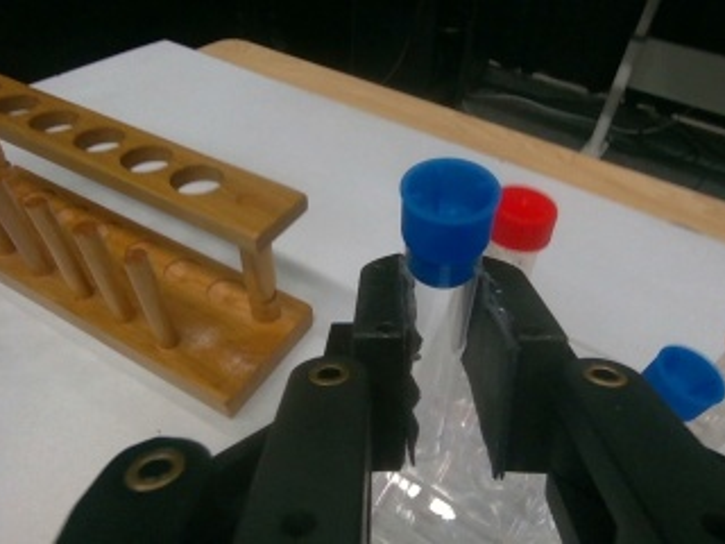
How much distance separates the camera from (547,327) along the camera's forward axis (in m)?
0.073

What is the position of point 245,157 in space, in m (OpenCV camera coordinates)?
(-0.090, -0.089, 0.389)

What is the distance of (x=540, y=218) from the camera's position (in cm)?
13.8

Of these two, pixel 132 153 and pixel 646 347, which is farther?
pixel 646 347

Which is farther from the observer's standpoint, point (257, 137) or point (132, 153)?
point (257, 137)

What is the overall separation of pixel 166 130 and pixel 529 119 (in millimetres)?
1657

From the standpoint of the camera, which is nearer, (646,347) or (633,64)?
(646,347)

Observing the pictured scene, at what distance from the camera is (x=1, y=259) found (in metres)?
0.276

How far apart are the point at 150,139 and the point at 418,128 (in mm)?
295

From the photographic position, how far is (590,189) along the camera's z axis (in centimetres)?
41.6

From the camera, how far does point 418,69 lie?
1537mm

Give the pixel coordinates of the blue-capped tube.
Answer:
(445, 273)

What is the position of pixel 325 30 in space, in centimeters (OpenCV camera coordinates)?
(-11.1, -73.6, 150.3)

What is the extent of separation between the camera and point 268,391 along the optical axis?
24.1 cm

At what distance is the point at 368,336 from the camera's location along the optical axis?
0.072 m

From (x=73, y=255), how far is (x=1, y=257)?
0.216ft

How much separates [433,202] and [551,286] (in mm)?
254

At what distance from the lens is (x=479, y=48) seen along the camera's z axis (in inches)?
64.88
